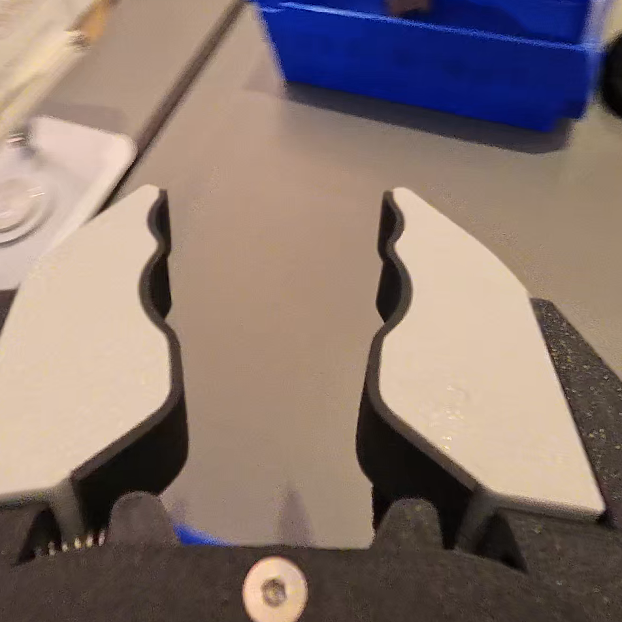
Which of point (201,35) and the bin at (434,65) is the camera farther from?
Point (201,35).
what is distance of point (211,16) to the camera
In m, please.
Approx. 0.58m.
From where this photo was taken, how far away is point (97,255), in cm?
Approx. 10cm.
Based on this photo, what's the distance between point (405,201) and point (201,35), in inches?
Approx. 22in.
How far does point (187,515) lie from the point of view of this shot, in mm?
Approx. 364mm.
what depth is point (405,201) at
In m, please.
Approx. 0.12m.
